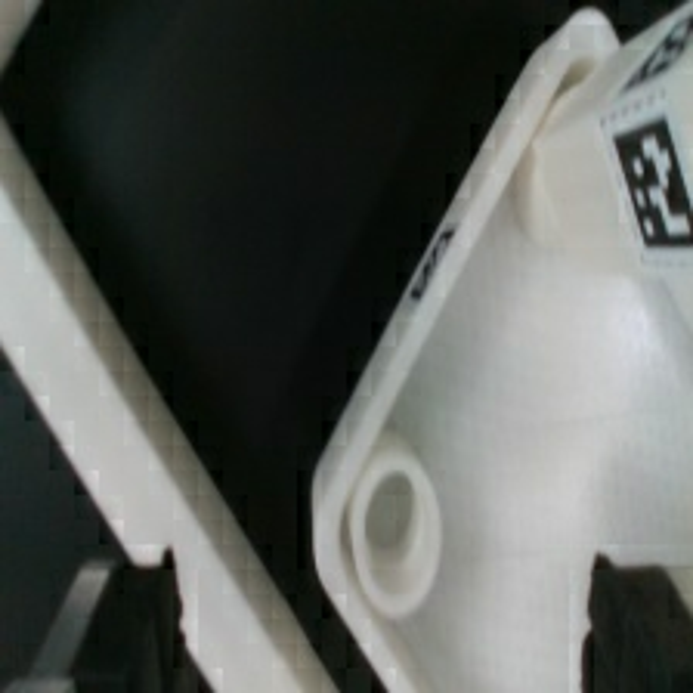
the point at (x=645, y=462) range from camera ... 21.2 cm.
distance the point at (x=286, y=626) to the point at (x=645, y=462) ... 15.7 cm.
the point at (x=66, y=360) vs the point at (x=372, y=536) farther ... The point at (x=372, y=536).
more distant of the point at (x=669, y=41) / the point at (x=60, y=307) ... The point at (x=60, y=307).
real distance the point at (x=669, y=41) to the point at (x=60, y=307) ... 18.4 cm.
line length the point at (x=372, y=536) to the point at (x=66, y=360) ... 11.7 cm.
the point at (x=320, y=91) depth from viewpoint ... 19.4 cm.
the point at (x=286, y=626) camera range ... 19.1 cm.
